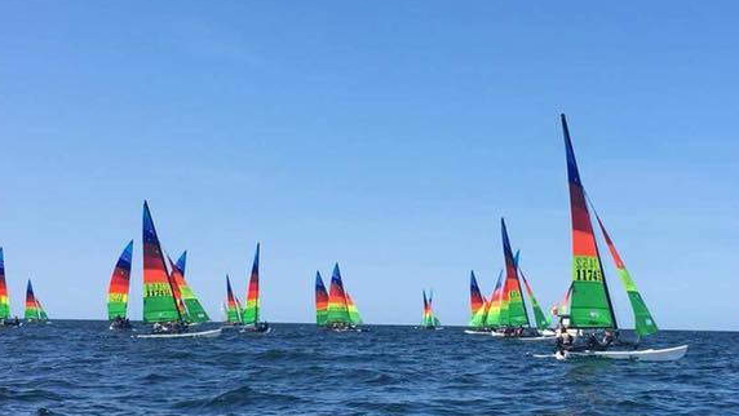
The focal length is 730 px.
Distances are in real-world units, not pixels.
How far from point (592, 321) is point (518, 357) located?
1008 cm

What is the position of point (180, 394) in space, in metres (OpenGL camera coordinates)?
(-6.18, -6.22, -24.75)

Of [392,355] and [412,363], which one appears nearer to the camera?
[412,363]

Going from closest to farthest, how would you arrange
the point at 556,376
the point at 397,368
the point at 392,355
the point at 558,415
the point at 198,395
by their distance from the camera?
the point at 558,415 < the point at 198,395 < the point at 556,376 < the point at 397,368 < the point at 392,355

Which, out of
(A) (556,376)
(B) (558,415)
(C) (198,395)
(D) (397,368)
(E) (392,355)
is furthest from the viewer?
(E) (392,355)

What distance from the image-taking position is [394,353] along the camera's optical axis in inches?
2164

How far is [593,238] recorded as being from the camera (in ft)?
129

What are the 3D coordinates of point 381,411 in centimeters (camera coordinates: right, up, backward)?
(36, -584, -2066)

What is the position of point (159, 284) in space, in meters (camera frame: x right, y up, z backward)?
(-17.94, -6.82, -65.73)

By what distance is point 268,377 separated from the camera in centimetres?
3087

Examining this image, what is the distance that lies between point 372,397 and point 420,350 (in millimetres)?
36904

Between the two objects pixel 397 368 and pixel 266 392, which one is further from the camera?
pixel 397 368

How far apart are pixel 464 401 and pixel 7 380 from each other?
17837 mm

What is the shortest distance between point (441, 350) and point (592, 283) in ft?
78.3

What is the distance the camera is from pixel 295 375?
32.4 meters

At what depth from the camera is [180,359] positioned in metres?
41.1

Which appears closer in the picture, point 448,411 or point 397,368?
point 448,411

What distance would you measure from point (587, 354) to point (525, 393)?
15020 mm

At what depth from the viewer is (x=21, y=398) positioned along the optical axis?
23.5 metres

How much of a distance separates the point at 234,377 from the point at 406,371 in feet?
30.2

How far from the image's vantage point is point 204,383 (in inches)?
1121

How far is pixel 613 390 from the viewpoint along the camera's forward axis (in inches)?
1008

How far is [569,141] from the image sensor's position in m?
40.0
